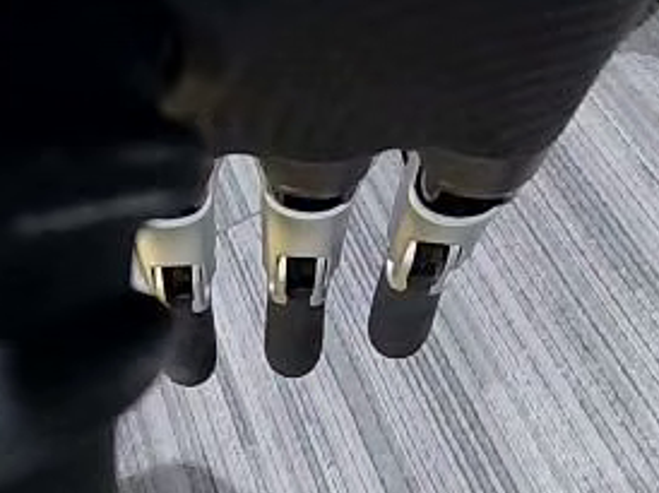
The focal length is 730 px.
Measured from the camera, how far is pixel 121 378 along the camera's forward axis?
0.193 ft

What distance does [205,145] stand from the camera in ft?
0.224

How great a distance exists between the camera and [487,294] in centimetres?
68.8

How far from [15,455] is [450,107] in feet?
0.175

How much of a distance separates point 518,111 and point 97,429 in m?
0.054

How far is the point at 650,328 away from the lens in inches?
24.96

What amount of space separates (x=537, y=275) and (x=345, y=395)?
20.2 centimetres

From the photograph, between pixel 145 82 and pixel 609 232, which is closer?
pixel 145 82

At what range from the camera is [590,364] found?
0.628 metres

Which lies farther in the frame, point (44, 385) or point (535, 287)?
point (535, 287)

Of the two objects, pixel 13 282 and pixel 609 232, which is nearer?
pixel 13 282

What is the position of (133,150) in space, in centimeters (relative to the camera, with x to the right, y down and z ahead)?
(-1.5, -0.7, 5.7)

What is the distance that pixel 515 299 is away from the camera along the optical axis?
0.678 meters

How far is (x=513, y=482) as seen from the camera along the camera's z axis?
58.7 centimetres

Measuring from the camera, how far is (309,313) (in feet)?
0.536

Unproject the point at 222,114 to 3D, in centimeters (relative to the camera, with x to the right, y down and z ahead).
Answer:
(-1.1, -1.2, 7.3)

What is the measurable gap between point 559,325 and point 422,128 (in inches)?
23.90

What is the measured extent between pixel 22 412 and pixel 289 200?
81 mm

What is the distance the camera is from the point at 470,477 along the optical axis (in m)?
0.597

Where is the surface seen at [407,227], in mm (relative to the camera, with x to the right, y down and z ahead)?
(14, -3, 139)
